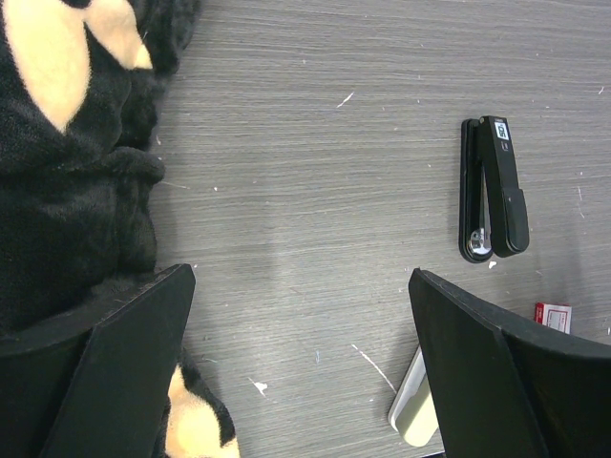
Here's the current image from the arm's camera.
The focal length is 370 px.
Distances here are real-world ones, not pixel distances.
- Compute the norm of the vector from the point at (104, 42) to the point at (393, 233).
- 29.3 cm.
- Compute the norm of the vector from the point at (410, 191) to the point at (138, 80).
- 27.1 cm.
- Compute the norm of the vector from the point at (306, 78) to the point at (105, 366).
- 34.5 cm.
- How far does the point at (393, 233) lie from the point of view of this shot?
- 38.7 cm.
